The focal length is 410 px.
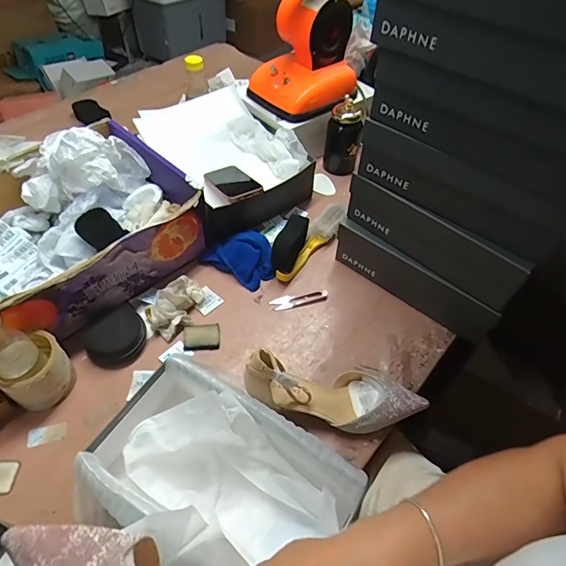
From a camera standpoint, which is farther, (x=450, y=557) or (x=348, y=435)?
(x=348, y=435)

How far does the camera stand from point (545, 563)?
259 millimetres

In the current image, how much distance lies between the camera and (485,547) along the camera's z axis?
0.324 m

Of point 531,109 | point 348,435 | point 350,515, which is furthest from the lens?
point 348,435

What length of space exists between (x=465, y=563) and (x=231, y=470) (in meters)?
0.288

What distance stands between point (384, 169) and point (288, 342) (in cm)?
31.1

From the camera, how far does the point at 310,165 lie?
82.8cm

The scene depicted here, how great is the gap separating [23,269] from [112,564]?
58.2 centimetres

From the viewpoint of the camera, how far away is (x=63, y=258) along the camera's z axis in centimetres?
69.7

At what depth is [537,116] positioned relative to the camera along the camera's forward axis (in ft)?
1.429

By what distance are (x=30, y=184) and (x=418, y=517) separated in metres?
0.773

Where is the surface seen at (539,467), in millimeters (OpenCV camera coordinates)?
(217, 156, 345)

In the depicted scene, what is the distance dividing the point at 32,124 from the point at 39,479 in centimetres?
90.1

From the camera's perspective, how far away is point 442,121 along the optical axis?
0.512 meters

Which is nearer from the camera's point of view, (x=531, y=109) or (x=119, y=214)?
(x=531, y=109)

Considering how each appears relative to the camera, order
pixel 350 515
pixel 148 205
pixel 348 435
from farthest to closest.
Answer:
pixel 148 205, pixel 348 435, pixel 350 515

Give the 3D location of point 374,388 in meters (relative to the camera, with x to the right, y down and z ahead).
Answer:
(0.132, 0.152, 0.589)

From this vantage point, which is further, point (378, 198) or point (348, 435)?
point (378, 198)

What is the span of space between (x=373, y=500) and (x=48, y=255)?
645 mm

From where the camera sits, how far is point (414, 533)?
12.92 inches

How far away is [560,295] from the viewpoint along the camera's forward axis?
1.033 m

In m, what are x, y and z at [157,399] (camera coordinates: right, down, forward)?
(-0.189, 0.175, 0.617)

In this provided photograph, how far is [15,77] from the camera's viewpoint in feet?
7.181
